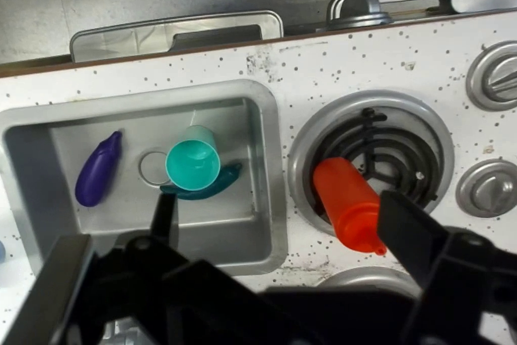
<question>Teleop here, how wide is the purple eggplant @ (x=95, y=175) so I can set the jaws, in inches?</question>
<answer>1.3</answer>
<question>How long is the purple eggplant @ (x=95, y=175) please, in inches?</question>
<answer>3.5</answer>
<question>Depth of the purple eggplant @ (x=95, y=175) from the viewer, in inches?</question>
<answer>15.4</answer>
